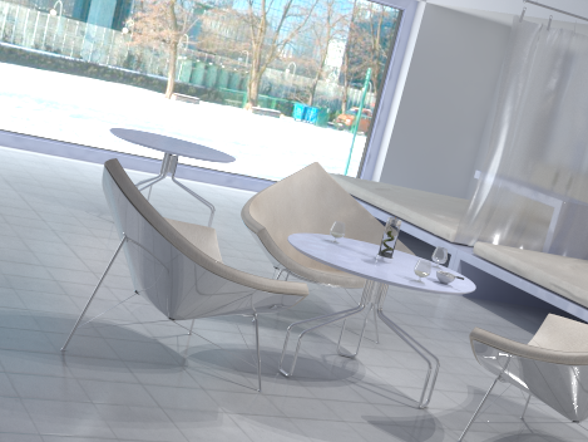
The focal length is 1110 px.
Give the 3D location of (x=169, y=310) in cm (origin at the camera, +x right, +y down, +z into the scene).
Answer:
(-47, 34, 420)

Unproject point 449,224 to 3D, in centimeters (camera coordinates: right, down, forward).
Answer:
(108, 2, 775)

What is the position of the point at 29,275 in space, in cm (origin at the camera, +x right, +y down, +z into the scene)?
(-123, 25, 517)

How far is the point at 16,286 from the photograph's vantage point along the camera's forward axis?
194 inches

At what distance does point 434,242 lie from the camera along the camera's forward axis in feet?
25.0

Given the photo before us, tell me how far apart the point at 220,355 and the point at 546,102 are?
142 inches

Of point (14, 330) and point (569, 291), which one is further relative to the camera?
point (569, 291)

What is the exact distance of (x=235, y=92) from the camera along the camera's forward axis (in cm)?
1139

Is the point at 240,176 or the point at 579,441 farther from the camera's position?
the point at 240,176

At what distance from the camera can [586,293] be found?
627 cm

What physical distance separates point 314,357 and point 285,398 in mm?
708

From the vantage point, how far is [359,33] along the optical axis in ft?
38.8

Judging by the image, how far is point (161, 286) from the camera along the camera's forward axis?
4.17 m

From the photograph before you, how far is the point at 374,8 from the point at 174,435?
8.79 metres

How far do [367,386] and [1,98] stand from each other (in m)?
6.65

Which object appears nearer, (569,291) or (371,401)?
(371,401)

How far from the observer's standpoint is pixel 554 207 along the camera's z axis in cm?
763

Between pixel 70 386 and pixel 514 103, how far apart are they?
4.26 meters

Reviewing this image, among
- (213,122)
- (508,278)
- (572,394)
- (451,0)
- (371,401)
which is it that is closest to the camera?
(572,394)

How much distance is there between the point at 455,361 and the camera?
5.60 meters

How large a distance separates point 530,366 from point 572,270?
2.96 m

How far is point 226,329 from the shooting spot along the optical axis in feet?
16.7

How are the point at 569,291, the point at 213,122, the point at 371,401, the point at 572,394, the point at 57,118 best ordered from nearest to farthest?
the point at 572,394 < the point at 371,401 < the point at 569,291 < the point at 57,118 < the point at 213,122
